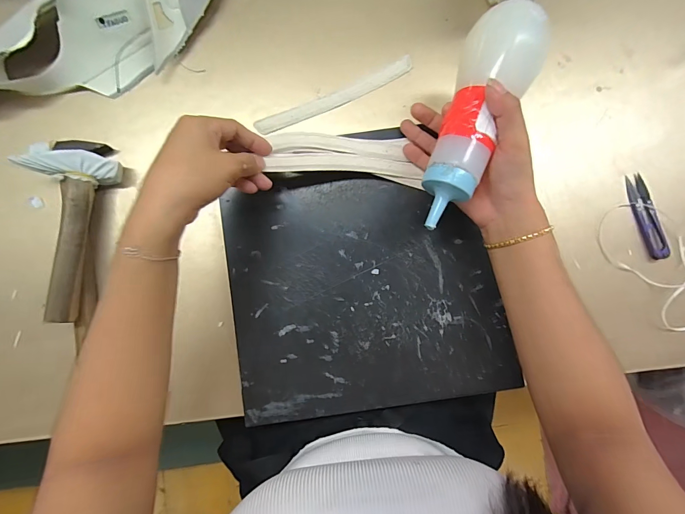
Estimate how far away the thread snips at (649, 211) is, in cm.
40.4
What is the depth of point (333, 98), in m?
0.41
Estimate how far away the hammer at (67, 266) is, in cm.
38.6
